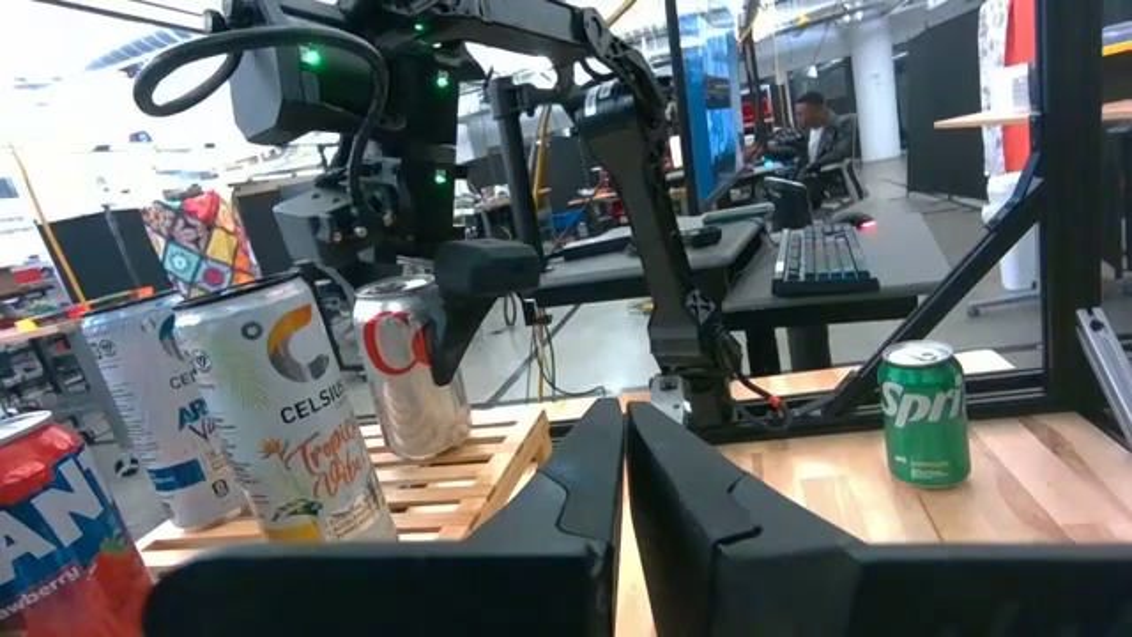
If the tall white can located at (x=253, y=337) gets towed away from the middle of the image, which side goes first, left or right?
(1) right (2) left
(2) left
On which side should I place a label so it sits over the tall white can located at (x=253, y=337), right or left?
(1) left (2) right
(1) left
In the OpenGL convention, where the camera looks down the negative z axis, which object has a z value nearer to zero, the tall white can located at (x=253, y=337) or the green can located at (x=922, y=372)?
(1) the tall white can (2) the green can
(1) the tall white can
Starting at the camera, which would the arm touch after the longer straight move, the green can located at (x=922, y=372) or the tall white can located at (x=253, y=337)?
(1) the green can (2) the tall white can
(1) the green can
